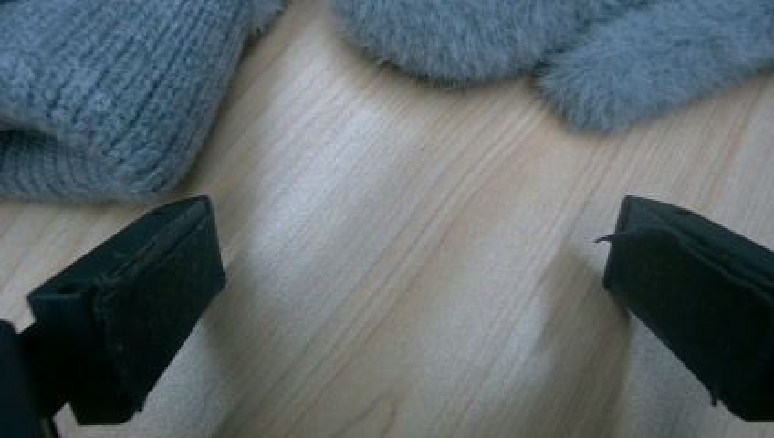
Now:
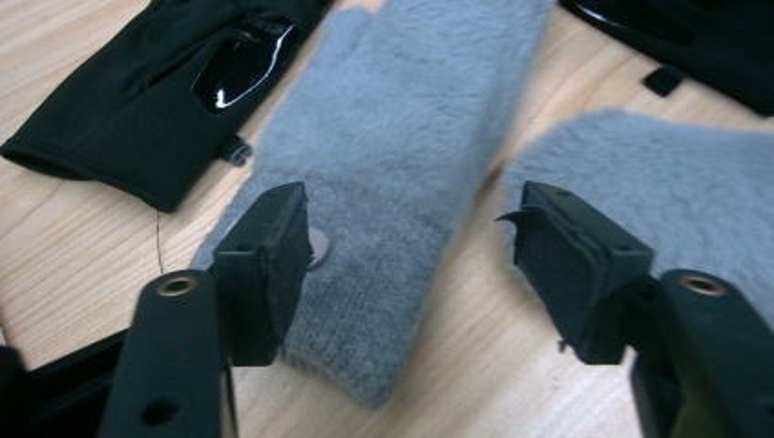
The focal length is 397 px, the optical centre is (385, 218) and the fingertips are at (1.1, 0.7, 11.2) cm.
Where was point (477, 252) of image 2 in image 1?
[310, 41]
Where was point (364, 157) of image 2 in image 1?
out of view
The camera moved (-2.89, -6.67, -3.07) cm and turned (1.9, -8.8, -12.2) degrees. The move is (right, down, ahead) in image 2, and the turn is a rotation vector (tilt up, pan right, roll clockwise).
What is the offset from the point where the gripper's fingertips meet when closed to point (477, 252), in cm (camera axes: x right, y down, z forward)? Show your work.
In image 1: (310, 41)
Lens distortion: small
Without the rotation = (310, 41) rotated by (-1.9, 8.8, 12.2) degrees = (409, 53)
Disparity in y = 53 - 252 = -199 px
Pixels from centre = 53 - 218 = -165 px
Depth = (focal length * move down - pixels from centre * move ahead) / disparity = (397 * (-6.67) - (-165) * (-3.07)) / (-199) = (-2647.99 - 506.55) / (-199) = -3154.54 / (-199) = 15.9 cm
Right of the camera = (x - centre x) * depth / focal length = (477 - 385) * 15.9 / 397 = 3.7 cm
Down from the camera = (y - centre y) * depth / focal length = (252 - 218) * 15.9 / 397 = 1.4 cm
From the fingertips = (right, down, depth) - fingertips = (3.7, 1.4, 15.9) - (1.1, 0.7, 11.2) = (2.6, 0.7, 4.7) cm
Would the fingertips close on that exact spot? no
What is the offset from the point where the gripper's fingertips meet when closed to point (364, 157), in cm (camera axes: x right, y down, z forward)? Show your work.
In image 1: out of view, so can't triangulate
Depth by eye: about 13.4 cm
Right of the camera = (x - centre x) * depth / focal length = (364 - 385) * 13.4 / 397 = -0.7 cm
Down from the camera = (y - centre y) * depth / focal length = (157 - 218) * 13.4 / 397 = -2.1 cm
From the fingertips = (right, down, depth) - fingertips = (-0.7, -2.1, 13.4) - (1.1, 0.7, 11.2) = (-1.8, -2.8, 2.2) cm
Would the fingertips close on that exact spot? no
